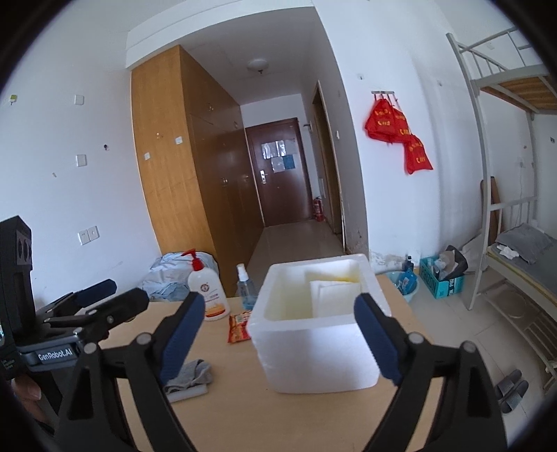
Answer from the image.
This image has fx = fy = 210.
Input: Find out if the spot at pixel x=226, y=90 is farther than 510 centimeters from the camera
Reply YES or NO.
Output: NO.
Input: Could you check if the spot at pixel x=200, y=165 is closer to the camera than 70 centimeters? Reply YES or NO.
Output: NO.
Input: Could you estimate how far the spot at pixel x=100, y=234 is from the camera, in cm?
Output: ~110.7 centimeters.
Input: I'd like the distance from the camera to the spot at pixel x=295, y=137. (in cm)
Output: ~372.2 centimeters.
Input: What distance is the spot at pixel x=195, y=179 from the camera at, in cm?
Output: ~160.0 centimeters.
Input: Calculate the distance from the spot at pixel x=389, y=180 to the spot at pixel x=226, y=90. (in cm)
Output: ~281.4 centimeters.
